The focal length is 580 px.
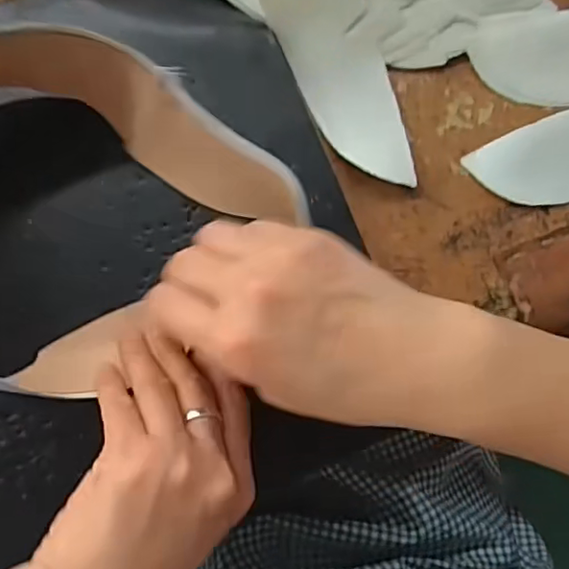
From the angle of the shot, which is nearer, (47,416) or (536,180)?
(47,416)

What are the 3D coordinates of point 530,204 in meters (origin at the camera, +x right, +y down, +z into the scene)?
(0.157, -0.051, 0.366)

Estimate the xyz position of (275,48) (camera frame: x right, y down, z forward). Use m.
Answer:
(-0.004, -0.139, 0.350)

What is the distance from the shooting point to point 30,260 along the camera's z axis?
32.5cm

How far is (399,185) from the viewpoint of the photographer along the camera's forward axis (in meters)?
0.36

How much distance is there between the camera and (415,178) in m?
0.36

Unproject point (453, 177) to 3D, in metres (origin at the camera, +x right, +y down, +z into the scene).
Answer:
(0.108, -0.068, 0.367)

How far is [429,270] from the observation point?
1.165ft

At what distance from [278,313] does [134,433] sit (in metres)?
0.09

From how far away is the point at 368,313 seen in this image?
9.21 inches

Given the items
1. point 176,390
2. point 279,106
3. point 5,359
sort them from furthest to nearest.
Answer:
point 279,106 > point 5,359 > point 176,390

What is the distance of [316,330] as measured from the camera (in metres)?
0.23

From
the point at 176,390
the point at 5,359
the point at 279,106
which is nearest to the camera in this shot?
the point at 176,390

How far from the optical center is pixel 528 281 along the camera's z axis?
13.90 inches

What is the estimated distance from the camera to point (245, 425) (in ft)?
0.94

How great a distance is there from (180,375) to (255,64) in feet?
0.61

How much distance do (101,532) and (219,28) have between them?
0.28 m

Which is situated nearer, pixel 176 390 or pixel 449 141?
pixel 176 390

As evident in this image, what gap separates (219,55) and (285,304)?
189 mm

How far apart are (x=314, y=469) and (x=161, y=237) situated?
20.3cm

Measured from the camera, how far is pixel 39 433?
31.2 centimetres

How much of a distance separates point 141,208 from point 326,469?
0.735 ft

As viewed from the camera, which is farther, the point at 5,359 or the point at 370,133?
the point at 370,133
